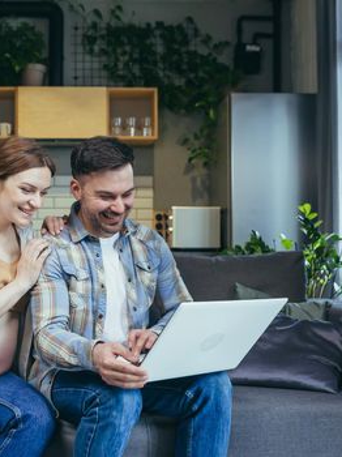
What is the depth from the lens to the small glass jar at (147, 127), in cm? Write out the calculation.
Edge pixels: (146, 115), (146, 137)
Real span across the view ~ 14.3 cm
Span in the image = 137 - 115 = 22 px
Focal length ~ 830 px
Depth = focal length * real span / span in the image = 830 * 14.3 / 22 = 539.5 cm
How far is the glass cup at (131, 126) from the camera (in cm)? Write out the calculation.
Edge pixels: (131, 116), (131, 136)
Real span across the view ~ 13.8 cm
Span in the image = 136 - 116 = 20 px
Depth = focal length * real span / span in the image = 830 * 13.8 / 20 = 572.7 cm
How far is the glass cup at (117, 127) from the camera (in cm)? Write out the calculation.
Edge pixels: (117, 116), (117, 136)
Real span across the view ~ 13.4 cm
Span in the image = 136 - 116 = 20 px
Depth = focal length * real span / span in the image = 830 * 13.4 / 20 = 556.1 cm
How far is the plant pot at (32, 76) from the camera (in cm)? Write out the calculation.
Edge pixels: (22, 73), (45, 73)
Real span across the view ~ 15.6 cm
Span in the image = 45 - 22 = 23 px
Depth = focal length * real span / span in the image = 830 * 15.6 / 23 = 563.0 cm
